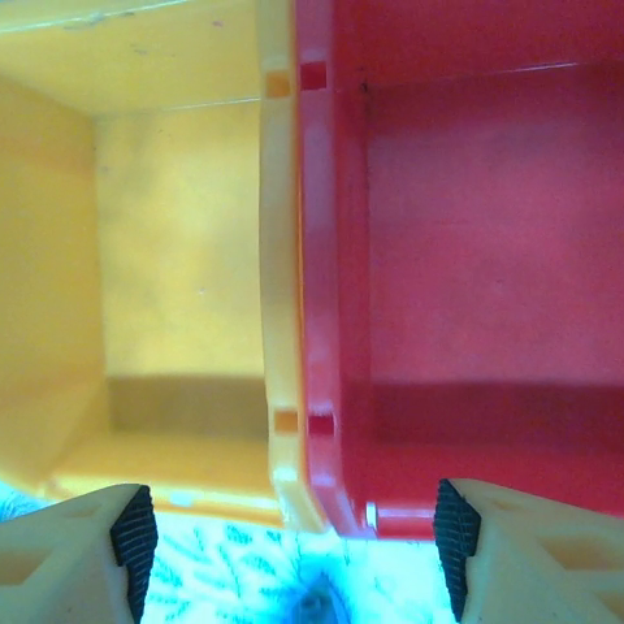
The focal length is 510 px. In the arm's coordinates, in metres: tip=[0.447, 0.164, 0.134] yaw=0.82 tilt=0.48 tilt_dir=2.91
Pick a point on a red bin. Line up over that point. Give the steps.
Red bin: at (506, 234)
Where the gripper would land: (332, 442)
Error right in the image ≈ 0.055 m
Error up in the image ≈ 0.060 m
Image right, in the arm's axes = (cos(yaw), sin(yaw)) = (cos(0.82), sin(0.82)) = (0.682, 0.731)
Image up, in the arm's axes = (-sin(yaw), cos(yaw)) = (-0.731, 0.682)
Move = error right × image right + error up × image up = 0.055 × (0.682, 0.731) + 0.060 × (-0.731, 0.682) = (-0.006, 0.081) m
New position = tip + move = (0.447, 0.164) + (-0.006, 0.081) = (0.441, 0.245) m
Length of the move = √((-0.006)² + 0.081²) = 0.081 m
Lined up before moving (within 0.02 m)? 0.081 ≥ 0.02, so no
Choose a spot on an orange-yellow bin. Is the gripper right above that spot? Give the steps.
Orange-yellow bin: at (181, 234)
Where the gripper would land: (332, 442)
Error right in the image ≈ -0.076 m
Error up in the image ≈ 0.066 m
Image right, in the arm's axes = (cos(yaw), sin(yaw)) = (cos(0.82), sin(0.82)) = (0.682, 0.731)
Image up, in the arm's axes = (-sin(yaw), cos(yaw)) = (-0.731, 0.682)
Move = error right × image right + error up × image up = -0.076 × (0.682, 0.731) + 0.066 × (-0.731, 0.682) = (-0.100, -0.011) m
New position = tip + move = (0.447, 0.164) + (-0.100, -0.011) = (0.347, 0.153) m
Length of the move = √((-0.100)² + (-0.011)²) = 0.101 m
Lined up (within 0.02 m)? 0.101 ≥ 0.02, so no
